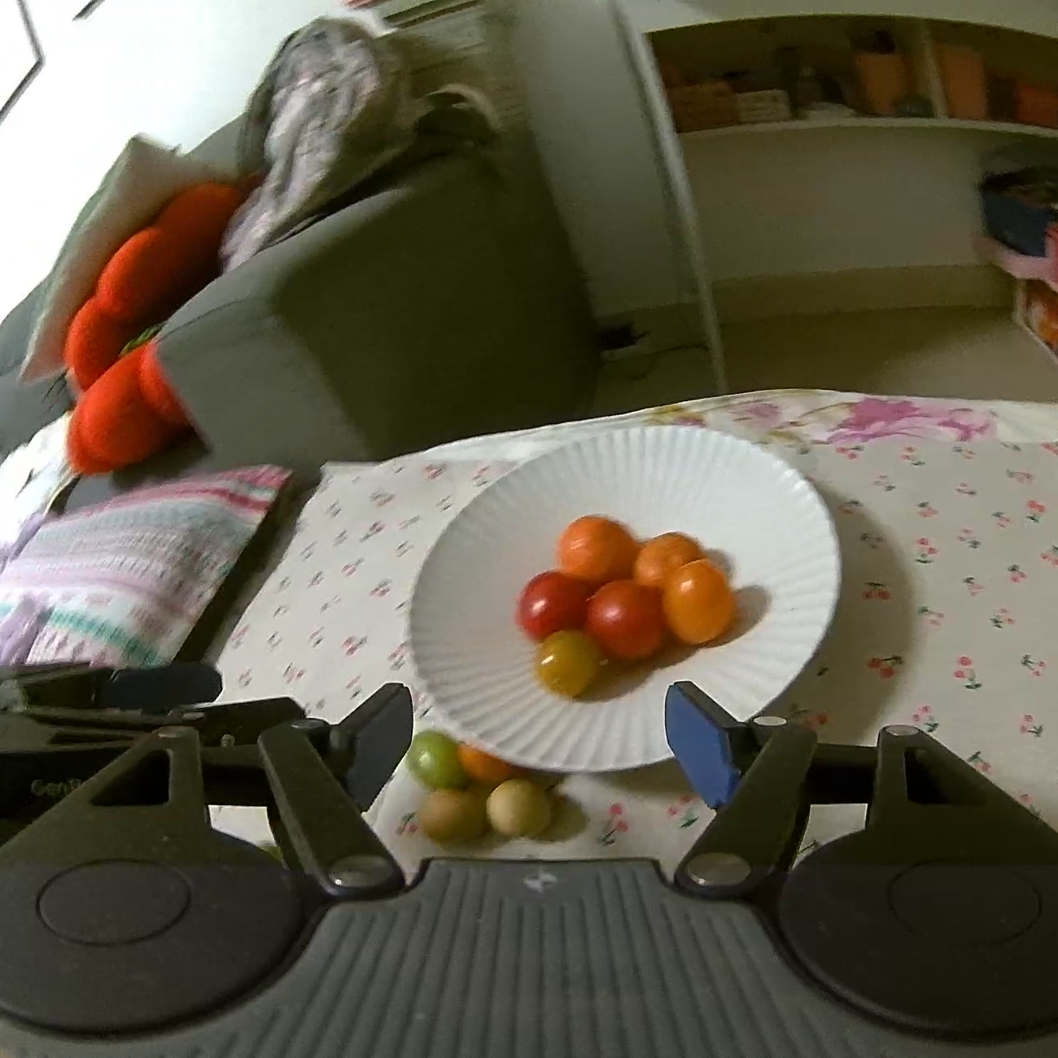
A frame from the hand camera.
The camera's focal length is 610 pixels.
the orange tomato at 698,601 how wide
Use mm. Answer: It measures about 31 millimetres.
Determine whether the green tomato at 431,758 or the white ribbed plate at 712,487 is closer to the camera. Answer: The green tomato is in front.
